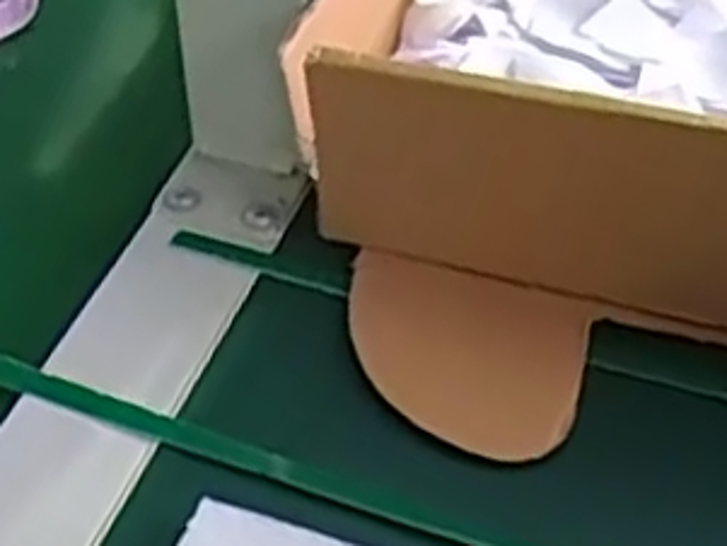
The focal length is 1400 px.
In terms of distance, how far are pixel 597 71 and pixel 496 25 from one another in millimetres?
36

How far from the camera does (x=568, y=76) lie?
0.409 m

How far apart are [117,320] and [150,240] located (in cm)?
2.6

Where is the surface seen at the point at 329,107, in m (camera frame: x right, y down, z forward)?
(-0.009, -0.043, 0.360)

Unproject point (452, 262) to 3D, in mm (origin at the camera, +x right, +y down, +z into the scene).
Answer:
(25, -3, 391)

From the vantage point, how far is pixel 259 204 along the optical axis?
0.414m

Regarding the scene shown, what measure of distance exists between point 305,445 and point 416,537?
4.2 cm

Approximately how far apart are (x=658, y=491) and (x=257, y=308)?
12.0 centimetres

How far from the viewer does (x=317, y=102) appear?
14.21 inches

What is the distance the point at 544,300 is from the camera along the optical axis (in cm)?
38.5

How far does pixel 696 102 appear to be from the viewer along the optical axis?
1.318 feet

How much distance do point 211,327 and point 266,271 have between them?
2.3 cm

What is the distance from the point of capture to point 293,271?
39.9 centimetres

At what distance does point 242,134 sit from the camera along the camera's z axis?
0.419 metres

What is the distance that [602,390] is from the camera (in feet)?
1.208

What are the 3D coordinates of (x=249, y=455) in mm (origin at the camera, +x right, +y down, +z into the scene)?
(-29, 46, 355)

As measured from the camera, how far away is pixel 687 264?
1.195ft
